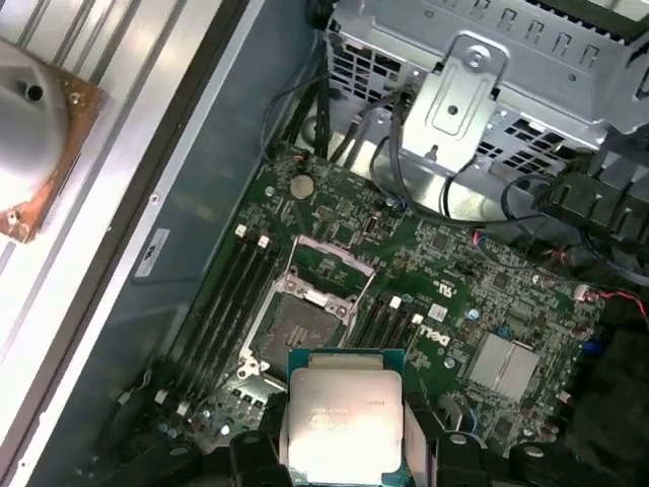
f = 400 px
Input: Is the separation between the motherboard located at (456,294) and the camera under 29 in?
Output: Yes.
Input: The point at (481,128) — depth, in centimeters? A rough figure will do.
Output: 25 cm.
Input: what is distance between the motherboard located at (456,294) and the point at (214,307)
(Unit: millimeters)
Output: 200 mm.
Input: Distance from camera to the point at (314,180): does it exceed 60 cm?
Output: No.
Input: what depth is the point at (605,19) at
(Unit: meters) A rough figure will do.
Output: 0.25 m.
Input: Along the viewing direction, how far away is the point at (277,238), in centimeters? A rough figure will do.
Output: 34 cm.
